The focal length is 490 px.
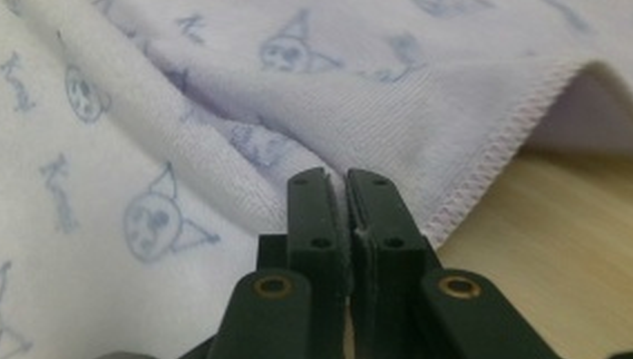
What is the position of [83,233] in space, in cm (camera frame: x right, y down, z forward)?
(-6.2, 1.4, 12.6)

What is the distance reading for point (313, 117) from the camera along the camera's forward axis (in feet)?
0.456

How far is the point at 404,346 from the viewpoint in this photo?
76 mm

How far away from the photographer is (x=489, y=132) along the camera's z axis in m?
0.112

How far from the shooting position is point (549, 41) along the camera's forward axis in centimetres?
16.3

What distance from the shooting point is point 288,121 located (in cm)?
14.2

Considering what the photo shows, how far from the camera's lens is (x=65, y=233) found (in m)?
0.127

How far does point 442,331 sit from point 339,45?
0.402 ft

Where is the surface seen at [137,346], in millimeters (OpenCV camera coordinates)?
(-39, 36, 104)

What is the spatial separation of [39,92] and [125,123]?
4.1 centimetres

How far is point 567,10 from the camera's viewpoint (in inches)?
6.65

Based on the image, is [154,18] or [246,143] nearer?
[246,143]

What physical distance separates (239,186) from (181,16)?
0.090 m

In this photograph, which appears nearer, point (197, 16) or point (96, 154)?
point (96, 154)

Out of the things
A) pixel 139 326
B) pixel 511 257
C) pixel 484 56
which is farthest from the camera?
pixel 484 56

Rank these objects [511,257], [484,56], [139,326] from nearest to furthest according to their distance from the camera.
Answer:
[139,326]
[511,257]
[484,56]

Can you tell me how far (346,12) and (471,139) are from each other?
0.081m

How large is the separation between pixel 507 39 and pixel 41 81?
16.4cm

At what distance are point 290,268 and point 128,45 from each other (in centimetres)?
12.9

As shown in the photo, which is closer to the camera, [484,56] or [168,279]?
[168,279]

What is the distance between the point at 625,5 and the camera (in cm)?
16.7

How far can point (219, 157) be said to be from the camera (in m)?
0.134

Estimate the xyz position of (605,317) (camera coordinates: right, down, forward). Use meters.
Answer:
(0.073, 0.035, 0.125)
